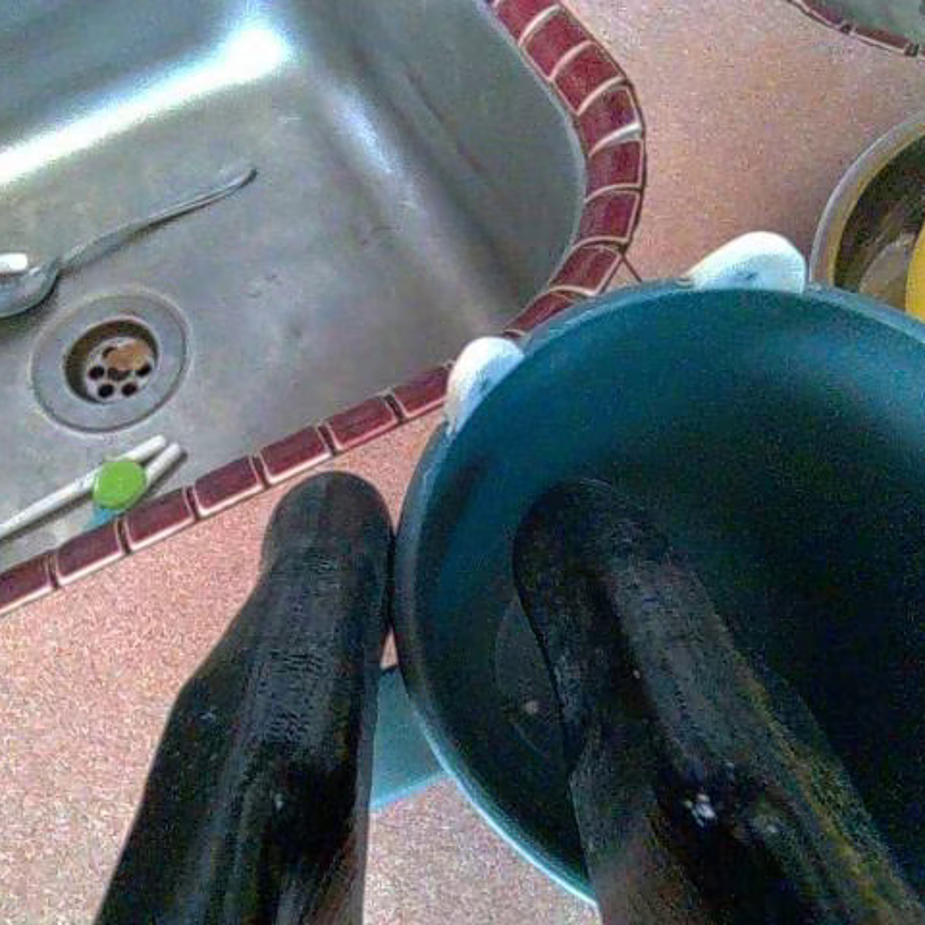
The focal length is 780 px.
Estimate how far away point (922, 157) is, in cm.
20.6
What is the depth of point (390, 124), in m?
0.407
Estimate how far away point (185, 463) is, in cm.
38.5
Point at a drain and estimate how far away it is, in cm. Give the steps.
Location: (106, 367)
Edge pixels: (55, 418), (168, 305)
Apparent span = sqrt((168 - 55)^2 + (418 - 305)^2) = 160 px
Actual span ≈ 8.4 cm
Distance = focal length * actual span / apparent span = 780 * 8.4 / 160 = 41.0 cm
